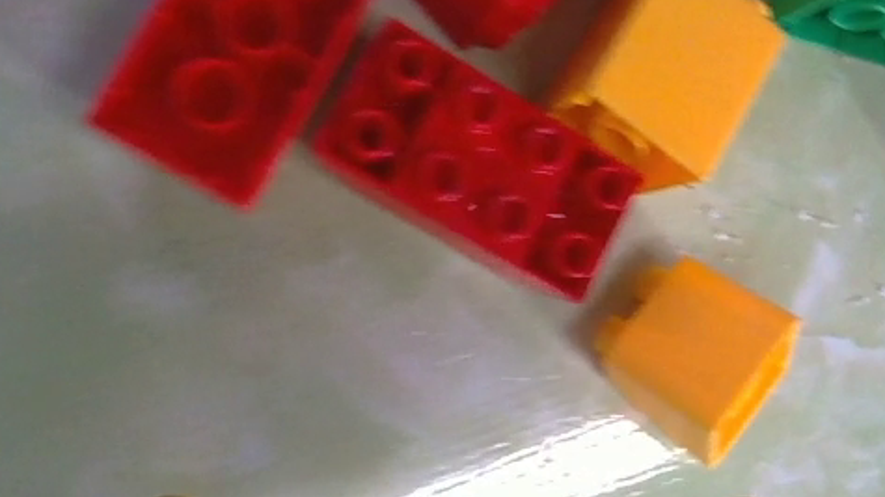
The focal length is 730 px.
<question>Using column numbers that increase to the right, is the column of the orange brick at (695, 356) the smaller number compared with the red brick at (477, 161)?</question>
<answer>No</answer>
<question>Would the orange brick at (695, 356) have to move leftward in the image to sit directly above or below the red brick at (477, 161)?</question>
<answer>Yes</answer>
